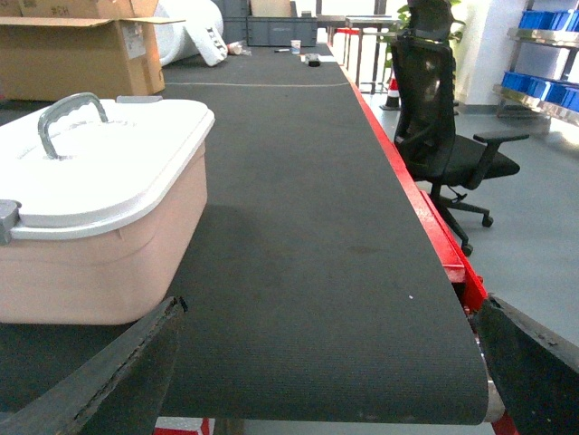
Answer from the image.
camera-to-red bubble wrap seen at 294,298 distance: Not in this picture
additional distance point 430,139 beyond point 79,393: 157.6 centimetres
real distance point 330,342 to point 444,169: 148.7 centimetres
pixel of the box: 99,263
